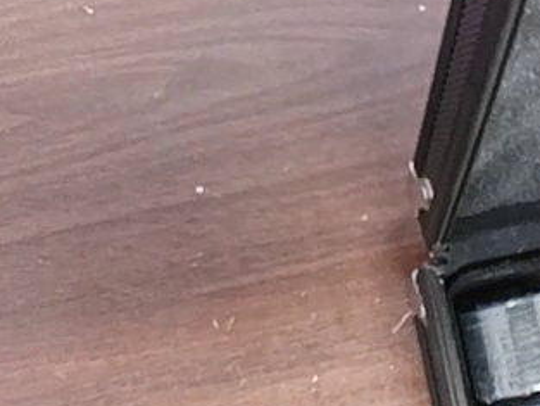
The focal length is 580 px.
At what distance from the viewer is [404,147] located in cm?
25.3

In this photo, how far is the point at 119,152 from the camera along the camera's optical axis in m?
0.248

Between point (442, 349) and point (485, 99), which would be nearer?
point (485, 99)

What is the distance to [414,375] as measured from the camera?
0.224 metres

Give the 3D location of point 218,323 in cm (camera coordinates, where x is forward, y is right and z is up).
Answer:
(22.9, -2.1, -4.8)

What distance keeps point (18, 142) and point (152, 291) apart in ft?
0.305

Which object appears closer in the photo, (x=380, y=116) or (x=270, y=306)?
(x=270, y=306)

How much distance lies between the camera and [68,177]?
0.245m

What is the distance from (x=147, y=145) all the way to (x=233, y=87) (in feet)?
0.154

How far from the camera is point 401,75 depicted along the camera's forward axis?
0.865 ft

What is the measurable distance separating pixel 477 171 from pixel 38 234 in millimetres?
178

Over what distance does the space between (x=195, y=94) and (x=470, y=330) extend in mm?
154

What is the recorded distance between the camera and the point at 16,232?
9.32 inches

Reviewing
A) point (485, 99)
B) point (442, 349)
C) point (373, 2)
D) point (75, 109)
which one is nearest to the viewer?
point (485, 99)

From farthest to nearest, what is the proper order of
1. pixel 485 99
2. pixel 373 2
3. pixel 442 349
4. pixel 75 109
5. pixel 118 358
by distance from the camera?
pixel 373 2 > pixel 75 109 > pixel 118 358 > pixel 442 349 > pixel 485 99

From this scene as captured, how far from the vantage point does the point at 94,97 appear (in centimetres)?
25.6

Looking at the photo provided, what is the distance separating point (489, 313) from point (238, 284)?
0.099 meters

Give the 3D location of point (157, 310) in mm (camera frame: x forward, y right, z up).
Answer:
(230, -46, -43)

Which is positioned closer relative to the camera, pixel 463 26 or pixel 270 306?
pixel 463 26

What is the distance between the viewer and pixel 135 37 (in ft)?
0.871

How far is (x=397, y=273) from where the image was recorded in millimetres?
236

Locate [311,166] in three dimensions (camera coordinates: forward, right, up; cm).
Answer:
(24.9, 1.8, 1.6)
